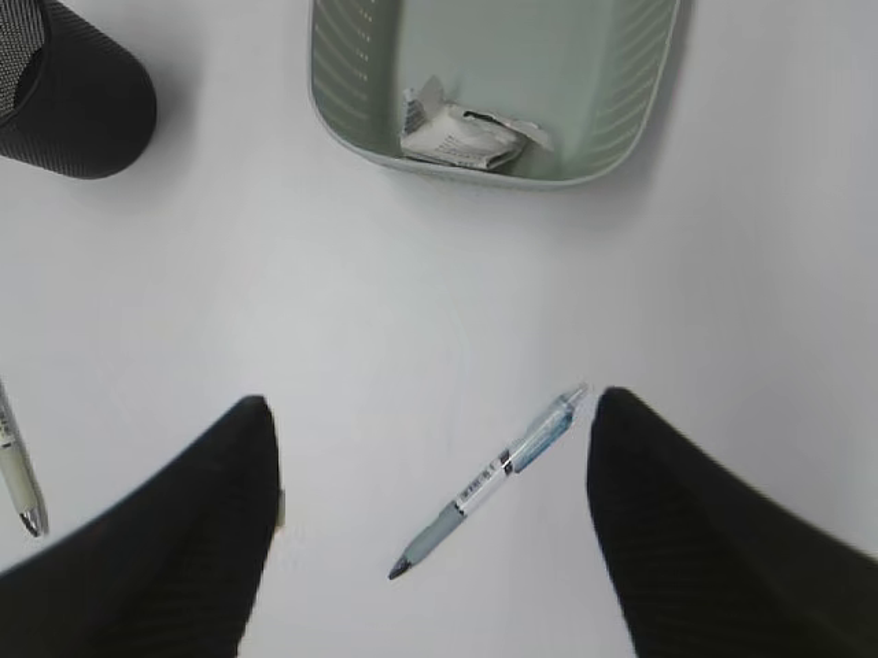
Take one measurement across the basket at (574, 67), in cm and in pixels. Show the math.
Physical span ~ 14.7 cm
Edges: (312, 93), (655, 93)
Span in pixels = 655 - 312 = 343 px
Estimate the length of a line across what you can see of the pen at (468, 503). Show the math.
Physical span ~ 15.2 cm
Edges: (390, 579), (589, 388)
Span in pixels = sqrt((589 - 390)**2 + (579 - 388)**2) = 276 px
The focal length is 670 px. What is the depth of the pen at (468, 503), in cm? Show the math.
Distance from the camera = focal length * physical span / span in pixels = 670 * 15.2 / 276 = 36.9 cm
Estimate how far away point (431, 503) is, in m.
0.375
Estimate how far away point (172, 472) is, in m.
0.091
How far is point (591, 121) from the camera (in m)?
0.357
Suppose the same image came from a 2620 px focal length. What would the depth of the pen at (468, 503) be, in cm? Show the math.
Distance from the camera = focal length * physical span / span in pixels = 2620 * 15.2 / 276 = 144.3 cm
